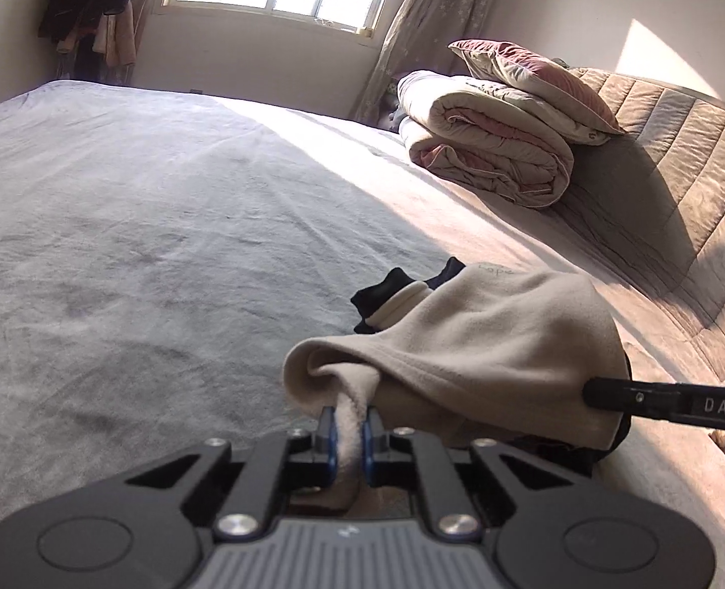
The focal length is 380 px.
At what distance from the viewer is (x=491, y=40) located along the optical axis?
1.913 meters

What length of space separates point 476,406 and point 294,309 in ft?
0.594

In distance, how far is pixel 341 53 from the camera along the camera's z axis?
6.719 ft

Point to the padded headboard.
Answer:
(680, 137)

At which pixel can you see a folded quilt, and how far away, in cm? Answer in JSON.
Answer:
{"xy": [494, 141], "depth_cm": 95.6}

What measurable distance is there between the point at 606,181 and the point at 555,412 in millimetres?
1106

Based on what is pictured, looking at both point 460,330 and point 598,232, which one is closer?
point 460,330

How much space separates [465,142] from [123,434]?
3.335ft

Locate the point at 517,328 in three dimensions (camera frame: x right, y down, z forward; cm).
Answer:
(8.8, 1.8, 20.1)

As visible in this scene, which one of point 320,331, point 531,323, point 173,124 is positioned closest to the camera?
point 531,323

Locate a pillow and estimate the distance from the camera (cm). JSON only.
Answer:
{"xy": [534, 81], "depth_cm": 86.5}

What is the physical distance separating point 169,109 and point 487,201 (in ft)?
2.934

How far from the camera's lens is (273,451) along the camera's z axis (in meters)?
0.086

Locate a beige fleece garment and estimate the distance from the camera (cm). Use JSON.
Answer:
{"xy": [479, 343], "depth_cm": 19.9}

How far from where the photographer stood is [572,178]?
1.086 meters

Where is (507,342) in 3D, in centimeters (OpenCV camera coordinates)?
(8.0, 2.5, 19.6)

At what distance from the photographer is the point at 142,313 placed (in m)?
0.244

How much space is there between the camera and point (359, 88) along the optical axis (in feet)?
7.168

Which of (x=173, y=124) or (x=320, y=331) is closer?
(x=320, y=331)

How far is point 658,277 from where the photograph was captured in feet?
2.420

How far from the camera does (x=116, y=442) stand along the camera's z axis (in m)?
0.159

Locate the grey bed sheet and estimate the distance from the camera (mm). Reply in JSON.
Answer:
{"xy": [125, 233], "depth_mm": 318}
